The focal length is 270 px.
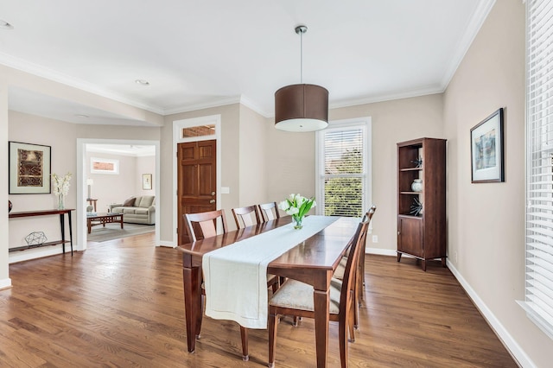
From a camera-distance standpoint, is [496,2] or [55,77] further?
[55,77]

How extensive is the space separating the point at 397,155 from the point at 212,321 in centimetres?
334

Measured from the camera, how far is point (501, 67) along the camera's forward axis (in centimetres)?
199

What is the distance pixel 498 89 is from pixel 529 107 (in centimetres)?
53

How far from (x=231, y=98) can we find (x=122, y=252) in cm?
328

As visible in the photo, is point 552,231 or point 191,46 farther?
point 191,46

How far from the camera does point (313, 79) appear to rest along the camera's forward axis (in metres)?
3.71

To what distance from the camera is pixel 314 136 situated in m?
4.82

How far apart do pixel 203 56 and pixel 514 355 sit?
380 cm

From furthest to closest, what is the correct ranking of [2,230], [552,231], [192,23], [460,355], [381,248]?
[381,248], [2,230], [192,23], [460,355], [552,231]

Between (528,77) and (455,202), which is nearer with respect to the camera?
(528,77)

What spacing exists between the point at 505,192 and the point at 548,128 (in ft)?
1.92

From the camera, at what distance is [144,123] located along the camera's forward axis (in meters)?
4.91

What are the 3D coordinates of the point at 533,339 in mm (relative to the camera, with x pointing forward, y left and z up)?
(1569, -1512, -917)

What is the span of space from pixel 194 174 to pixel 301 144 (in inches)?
80.1

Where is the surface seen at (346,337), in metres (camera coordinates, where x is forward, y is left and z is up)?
(1.57, -0.41, -0.90)

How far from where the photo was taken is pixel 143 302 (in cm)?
265

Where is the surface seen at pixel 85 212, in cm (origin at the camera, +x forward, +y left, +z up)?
(499, 358, -54)

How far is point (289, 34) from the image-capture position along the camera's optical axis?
2.64 m

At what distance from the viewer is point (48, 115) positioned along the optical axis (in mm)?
4434

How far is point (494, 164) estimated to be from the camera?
211 centimetres

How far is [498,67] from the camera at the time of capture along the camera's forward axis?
2.05 m

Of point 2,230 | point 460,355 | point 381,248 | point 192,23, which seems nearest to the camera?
point 460,355
